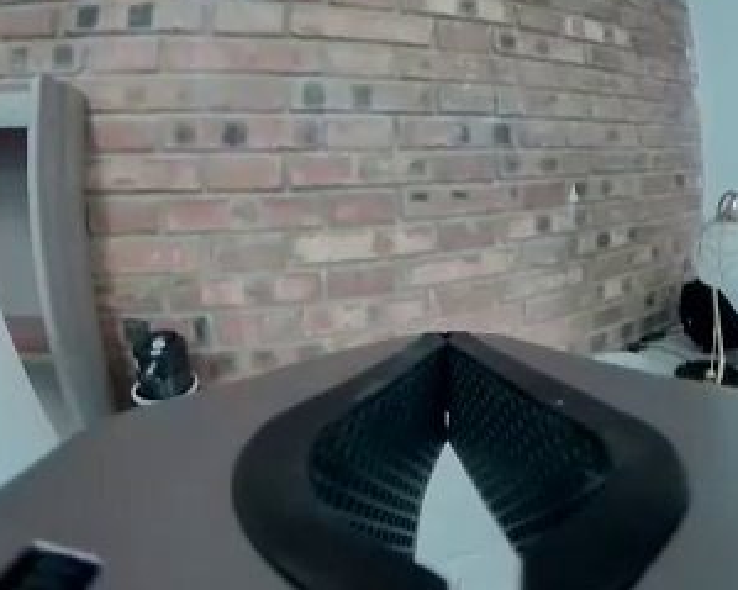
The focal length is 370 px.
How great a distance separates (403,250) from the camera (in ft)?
2.008

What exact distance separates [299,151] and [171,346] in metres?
0.319

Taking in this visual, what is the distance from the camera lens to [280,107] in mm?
502

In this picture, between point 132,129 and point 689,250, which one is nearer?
point 132,129

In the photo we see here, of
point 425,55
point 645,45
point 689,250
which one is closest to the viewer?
point 425,55

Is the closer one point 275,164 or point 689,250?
point 275,164

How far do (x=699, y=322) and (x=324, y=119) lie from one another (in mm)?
903

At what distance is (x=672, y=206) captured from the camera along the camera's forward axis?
748 millimetres

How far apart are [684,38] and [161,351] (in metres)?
1.338

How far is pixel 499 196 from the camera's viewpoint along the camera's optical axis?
62.2 cm

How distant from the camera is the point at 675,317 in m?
0.854

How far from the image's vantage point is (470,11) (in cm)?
50.1

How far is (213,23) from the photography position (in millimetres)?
442

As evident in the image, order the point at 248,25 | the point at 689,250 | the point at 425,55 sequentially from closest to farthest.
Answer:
the point at 248,25
the point at 425,55
the point at 689,250

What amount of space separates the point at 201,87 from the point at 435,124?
1.214 feet

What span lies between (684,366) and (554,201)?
0.467 m

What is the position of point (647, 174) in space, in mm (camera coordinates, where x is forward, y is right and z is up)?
(698, 658, 246)

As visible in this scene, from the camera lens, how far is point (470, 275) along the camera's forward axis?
65.4 centimetres

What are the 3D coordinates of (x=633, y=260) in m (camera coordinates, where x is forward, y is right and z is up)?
(0.753, 0.612, 0.043)

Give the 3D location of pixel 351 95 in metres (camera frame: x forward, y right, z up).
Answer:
(0.516, -0.036, 0.299)

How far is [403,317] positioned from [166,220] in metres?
0.395

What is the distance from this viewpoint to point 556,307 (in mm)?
726

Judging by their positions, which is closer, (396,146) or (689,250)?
(396,146)
